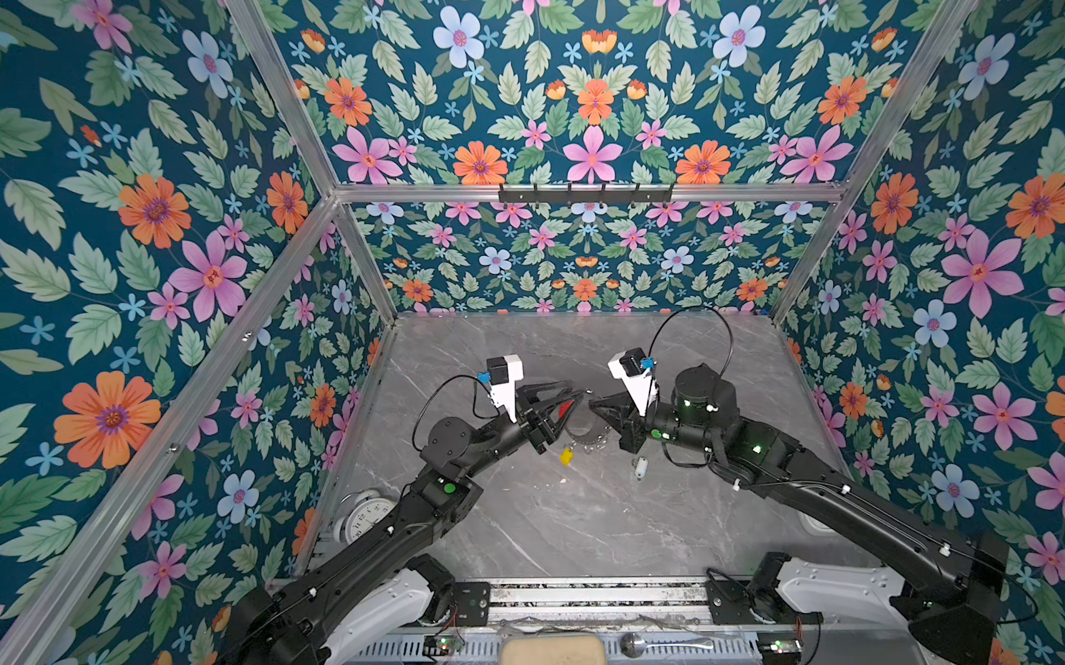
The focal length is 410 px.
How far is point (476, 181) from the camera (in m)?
0.944
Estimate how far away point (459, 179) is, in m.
0.942
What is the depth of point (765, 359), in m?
1.131
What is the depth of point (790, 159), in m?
0.906
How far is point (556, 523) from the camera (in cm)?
85.5
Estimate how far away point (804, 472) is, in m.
0.477
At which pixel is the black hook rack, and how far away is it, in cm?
(536, 196), 93.6 cm
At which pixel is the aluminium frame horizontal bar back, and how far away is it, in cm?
(344, 195), 94.5 cm
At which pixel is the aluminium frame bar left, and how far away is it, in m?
(201, 397), 0.594 m
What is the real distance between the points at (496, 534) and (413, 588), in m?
0.245
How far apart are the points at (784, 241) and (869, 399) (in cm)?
44.4
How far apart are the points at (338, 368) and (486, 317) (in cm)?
42.8
